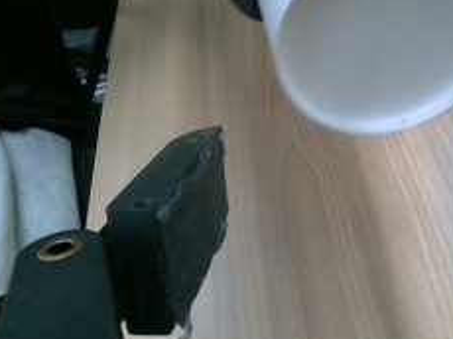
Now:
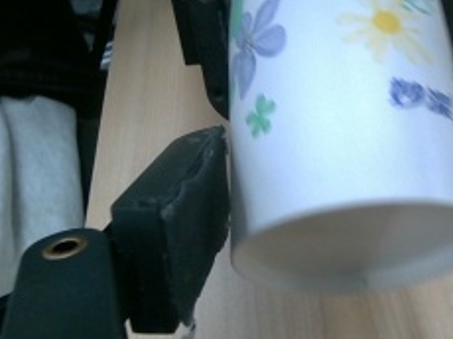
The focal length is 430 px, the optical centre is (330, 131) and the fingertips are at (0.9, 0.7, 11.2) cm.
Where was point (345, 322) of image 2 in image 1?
[326, 323]
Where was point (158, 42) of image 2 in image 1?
[149, 73]
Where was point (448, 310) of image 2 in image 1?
[418, 307]
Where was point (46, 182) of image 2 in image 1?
[45, 207]
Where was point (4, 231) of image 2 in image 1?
[8, 252]
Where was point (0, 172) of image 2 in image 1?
[3, 198]
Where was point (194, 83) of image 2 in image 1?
[184, 110]
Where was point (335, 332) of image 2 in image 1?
[318, 332]
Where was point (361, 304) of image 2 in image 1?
[340, 306]
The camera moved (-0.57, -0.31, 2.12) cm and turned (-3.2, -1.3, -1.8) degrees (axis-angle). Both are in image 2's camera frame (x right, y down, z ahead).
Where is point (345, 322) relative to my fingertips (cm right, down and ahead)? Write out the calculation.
Match in image 1: (326, 323)
Lens distortion: small
Without the rotation = (326, 323) rotated by (3.2, 1.3, 1.8) degrees = (330, 295)
Shift in y = 295 − 322 = -27 px
Pixels from centre = 295 − 131 = 164 px
Depth = (focal length × move down − pixels from centre × move ahead) / shift = (430 × (-0.31) − 164 × 2.12) / (-27) = (-133.3 − 347.68) / (-27) = -480.98 / (-27) = 17.8 cm
Right of the camera = (x − centre x) × depth / focal length = (345 − 330) × 17.8 / 430 = 0.6 cm
Down from the camera = (y − centre y) × depth / focal length = (322 − 131) × 17.8 / 430 = 7.9 cm
From the fingertips = (right, down, depth) − fingertips = (0.6, 7.9, 17.8) − (0.9, 0.7, 11.2) = (-0.3, 7.2, 6.6) cm
Between the fingers? no
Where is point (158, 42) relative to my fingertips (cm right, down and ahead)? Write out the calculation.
Match in image 1: (149, 73)
Lens distortion: small
Without the rotation = (149, 73) rotated by (3.2, 1.3, 1.8) degrees = (161, 43)
Shift in x = 161 − 158 = 3 px, too small to triangulate
Estimated depth ≈ 29.2 cm
Right of the camera = (x − centre x) × depth / focal length = (158 − 330) × 29.2 / 430 = -11.7 cm
Down from the camera = (y − centre y) × depth / focal length = (42 − 131) × 29.2 / 430 = -6.0 cm
From the fingertips = (right, down, depth) − fingertips = (-11.7, -6.0, 29.2) − (0.9, 0.7, 11.2) = (-12.6, -6.7, 18.0) cm
Between the fingers? no
